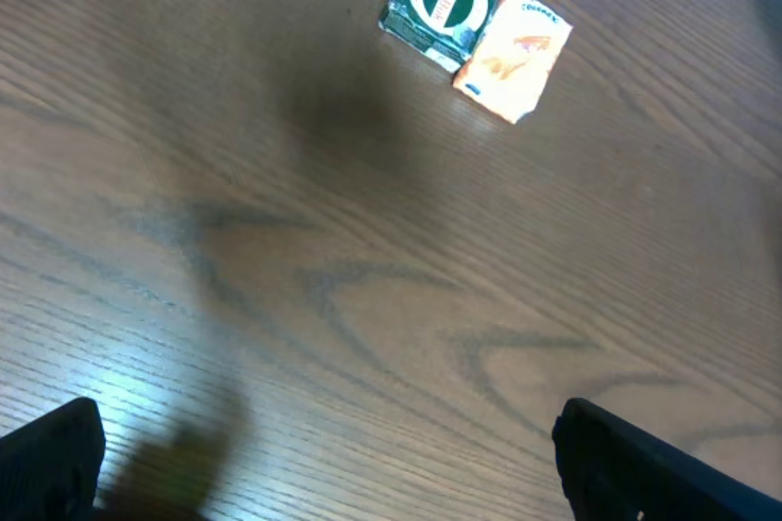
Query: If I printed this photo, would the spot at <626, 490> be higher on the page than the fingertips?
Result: no
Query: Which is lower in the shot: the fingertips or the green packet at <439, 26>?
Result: the fingertips
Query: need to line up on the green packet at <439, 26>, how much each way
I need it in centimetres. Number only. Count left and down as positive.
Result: -7.2, -7.6
